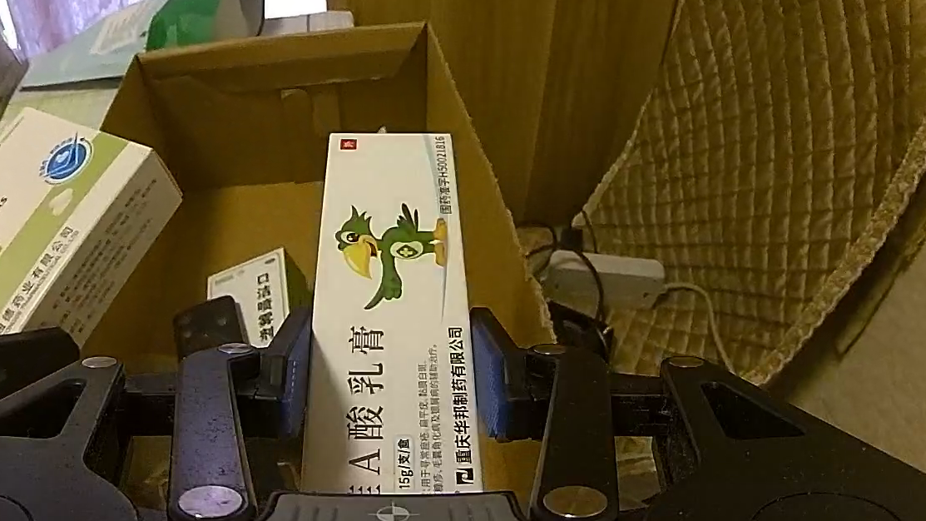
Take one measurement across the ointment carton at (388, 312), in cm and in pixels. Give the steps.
Actual span ≈ 3.4 cm
Edge pixels: (313, 312), (468, 312)
Span in the image = 468 − 313 = 155 px
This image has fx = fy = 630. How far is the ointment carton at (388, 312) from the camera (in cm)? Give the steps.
Depth = focal length × actual span ÷ span in the image = 630 × 3.4 ÷ 155 = 13.8 cm
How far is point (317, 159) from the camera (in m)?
0.472
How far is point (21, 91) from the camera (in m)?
0.613
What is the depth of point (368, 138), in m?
0.172
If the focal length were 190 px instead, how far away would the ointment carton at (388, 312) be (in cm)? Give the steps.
Depth = focal length × actual span ÷ span in the image = 190 × 3.4 ÷ 155 = 4.2 cm
